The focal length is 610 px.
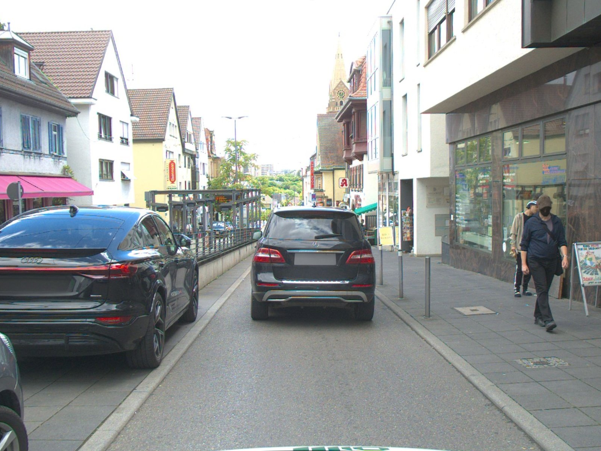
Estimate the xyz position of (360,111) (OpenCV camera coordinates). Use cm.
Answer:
(390, -709, 3937)

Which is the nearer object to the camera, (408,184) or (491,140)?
(491,140)

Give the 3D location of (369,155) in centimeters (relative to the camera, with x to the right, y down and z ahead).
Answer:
(368, -352, 3208)

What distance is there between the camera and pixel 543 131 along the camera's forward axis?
13927 millimetres

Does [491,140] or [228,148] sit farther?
[228,148]

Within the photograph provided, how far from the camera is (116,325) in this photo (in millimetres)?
5498

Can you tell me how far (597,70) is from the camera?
30.6 ft

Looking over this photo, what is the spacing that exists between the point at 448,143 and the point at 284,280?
10946 mm

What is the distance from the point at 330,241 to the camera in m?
8.62

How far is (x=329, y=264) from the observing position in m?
8.63

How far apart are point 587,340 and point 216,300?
260 inches

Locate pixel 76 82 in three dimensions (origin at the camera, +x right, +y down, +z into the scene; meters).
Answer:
(-13.32, -8.09, 36.22)

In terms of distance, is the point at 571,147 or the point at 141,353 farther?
the point at 571,147

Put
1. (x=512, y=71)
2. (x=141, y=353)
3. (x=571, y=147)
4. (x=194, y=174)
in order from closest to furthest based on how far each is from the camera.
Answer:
1. (x=141, y=353)
2. (x=571, y=147)
3. (x=512, y=71)
4. (x=194, y=174)

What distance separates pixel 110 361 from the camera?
19.3 feet

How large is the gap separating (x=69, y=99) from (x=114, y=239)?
32.6m

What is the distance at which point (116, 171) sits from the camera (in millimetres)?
40266

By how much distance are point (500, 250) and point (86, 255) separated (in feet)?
35.8

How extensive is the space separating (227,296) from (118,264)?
668 centimetres

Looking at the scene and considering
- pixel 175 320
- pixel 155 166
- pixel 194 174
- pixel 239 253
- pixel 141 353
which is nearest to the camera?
pixel 141 353

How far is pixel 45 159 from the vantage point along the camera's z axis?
29650 mm

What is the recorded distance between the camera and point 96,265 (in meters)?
5.48

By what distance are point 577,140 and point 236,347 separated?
6.77m
